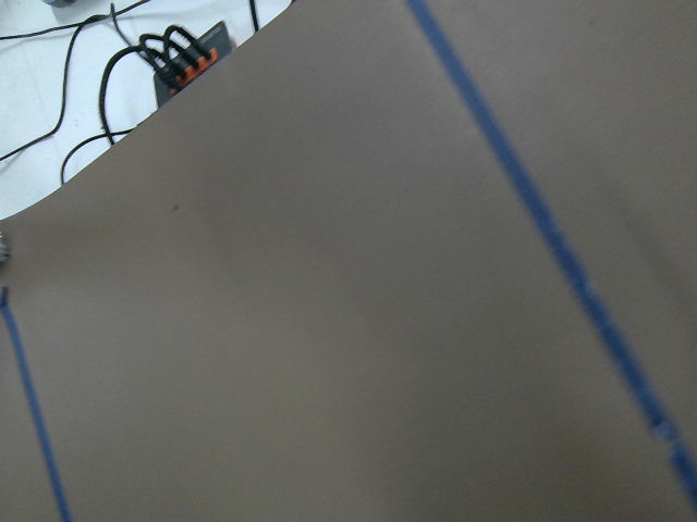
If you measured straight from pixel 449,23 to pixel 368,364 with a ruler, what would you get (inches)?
9 inches.
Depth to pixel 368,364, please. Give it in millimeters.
311 millimeters.
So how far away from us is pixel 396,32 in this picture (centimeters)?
33 centimeters.
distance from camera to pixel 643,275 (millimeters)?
264 millimeters.
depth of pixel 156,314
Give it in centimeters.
37 centimeters.
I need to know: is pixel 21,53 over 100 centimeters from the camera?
No.
